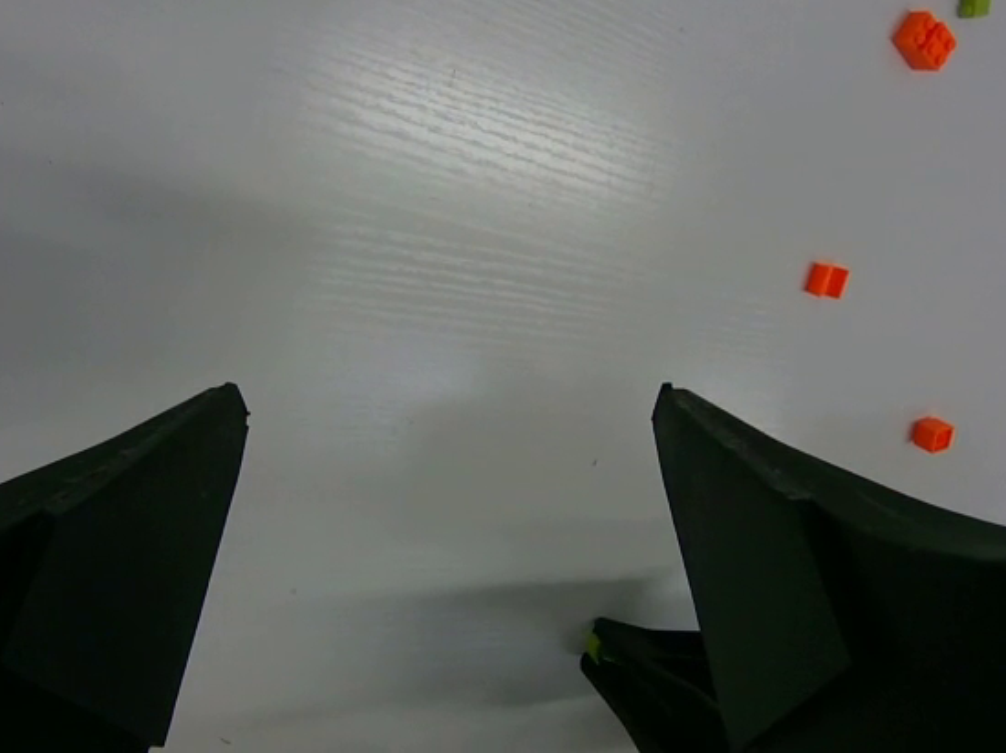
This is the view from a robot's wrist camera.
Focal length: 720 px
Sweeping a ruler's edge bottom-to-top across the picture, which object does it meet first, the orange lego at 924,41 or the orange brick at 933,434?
the orange brick
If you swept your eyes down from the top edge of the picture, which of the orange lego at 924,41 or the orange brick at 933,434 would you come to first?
the orange lego
